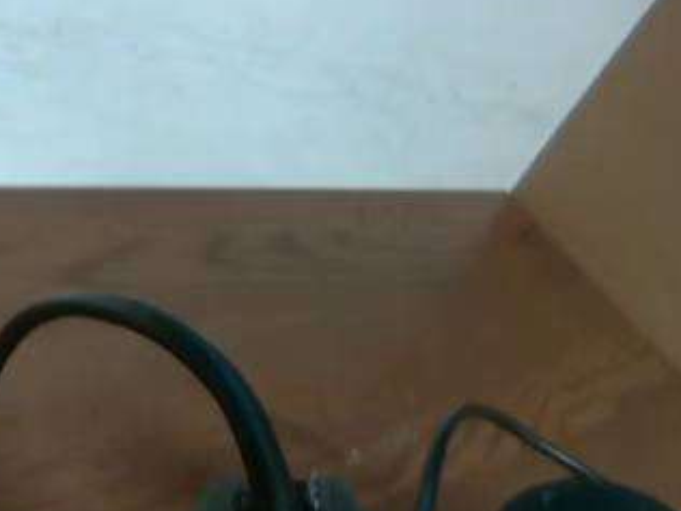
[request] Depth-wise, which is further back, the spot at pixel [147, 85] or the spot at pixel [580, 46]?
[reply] the spot at pixel [580, 46]
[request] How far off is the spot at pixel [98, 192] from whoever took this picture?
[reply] about 61.3 centimetres
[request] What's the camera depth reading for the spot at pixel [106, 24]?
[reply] about 51.0 centimetres
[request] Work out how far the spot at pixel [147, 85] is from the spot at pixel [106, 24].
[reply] about 6.7 centimetres
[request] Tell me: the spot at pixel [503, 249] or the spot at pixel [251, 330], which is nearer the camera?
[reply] the spot at pixel [251, 330]
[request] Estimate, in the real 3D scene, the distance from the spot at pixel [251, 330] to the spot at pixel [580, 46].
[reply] about 57.4 centimetres
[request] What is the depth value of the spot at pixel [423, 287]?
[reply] about 75.4 centimetres
